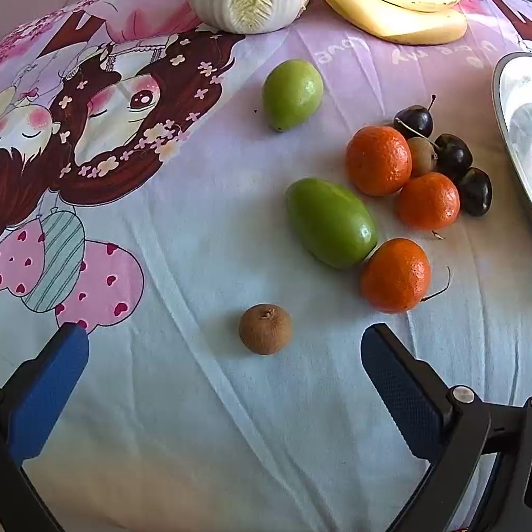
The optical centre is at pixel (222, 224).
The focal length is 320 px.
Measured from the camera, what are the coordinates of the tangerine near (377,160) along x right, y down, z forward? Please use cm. 8.3, -3.9, 15.5
